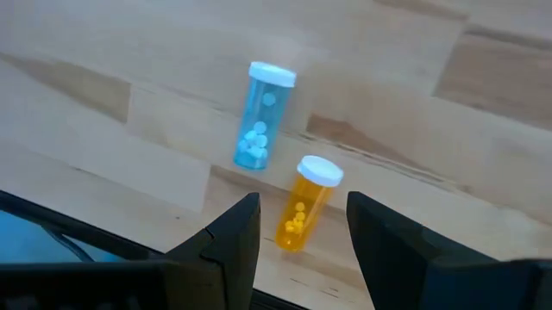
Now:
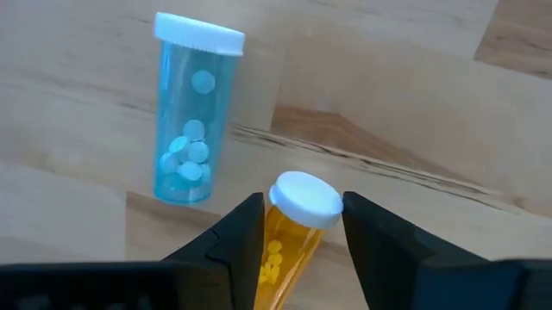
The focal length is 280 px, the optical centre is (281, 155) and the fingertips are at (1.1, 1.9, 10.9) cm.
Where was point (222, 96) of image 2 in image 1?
[279, 109]
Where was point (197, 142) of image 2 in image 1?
[261, 134]
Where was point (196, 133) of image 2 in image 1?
[261, 129]
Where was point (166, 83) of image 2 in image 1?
[249, 99]
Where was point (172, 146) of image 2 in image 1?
[246, 136]
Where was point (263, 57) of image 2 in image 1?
[305, 88]
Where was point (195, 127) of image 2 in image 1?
[261, 125]
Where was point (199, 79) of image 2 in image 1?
[266, 97]
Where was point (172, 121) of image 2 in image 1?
[248, 121]
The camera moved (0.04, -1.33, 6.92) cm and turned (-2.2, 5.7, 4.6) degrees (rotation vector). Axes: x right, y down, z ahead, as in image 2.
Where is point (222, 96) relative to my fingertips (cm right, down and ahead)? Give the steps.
Match in image 1: (279, 109)
Lens distortion: small
Corrected for the turn = (279, 109) rotated by (2.2, -5.7, -4.6) degrees = (247, 99)
Disparity in x = 247 - 222 = 25 px
Pixels from centre = 247 - 281 = -34 px
Depth = (focal length * move right - pixels from centre * move ahead) / disparity = (280 * 0.04 - (-34) * 6.92) / 25 = (11.2 - (-235.28)) / 25 = 246.48 / 25 = 9.9 cm
Right of the camera = (x - centre x) * depth / focal length = (222 - 281) * 9.9 / 280 = -2.1 cm
Down from the camera = (y - centre y) * depth / focal length = (96 - 155) * 9.9 / 280 = -2.1 cm
From the fingertips = (right, down, depth) - fingertips = (-2.1, -2.1, 9.9) - (1.1, 1.9, 10.9) = (-3.2, -4.0, -1.0) cm
Would closing now pinch that exact spot? no
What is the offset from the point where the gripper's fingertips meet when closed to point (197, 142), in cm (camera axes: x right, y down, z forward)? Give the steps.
Match in image 1: (261, 134)
Lens distortion: small
Corrected for the turn = (261, 134) rotated by (2.2, -5.7, -4.6) degrees = (231, 126)
Disparity in x = 231 - 197 = 34 px
Pixels from centre = 231 - 281 = -50 px
Depth = (focal length * move right - pixels from centre * move ahead) / disparity = (280 * 0.04 - (-50) * 6.92) / 34 = (11.2 - (-346)) / 34 = 357.2 / 34 = 10.5 cm
Right of the camera = (x - centre x) * depth / focal length = (197 - 281) * 10.5 / 280 = -3.1 cm
Down from the camera = (y - centre y) * depth / focal length = (142 - 155) * 10.5 / 280 = -0.5 cm
From the fingertips = (right, down, depth) - fingertips = (-3.1, -0.5, 10.5) - (1.1, 1.9, 10.9) = (-4.2, -2.4, -0.4) cm
Would closing now pinch that exact spot? no
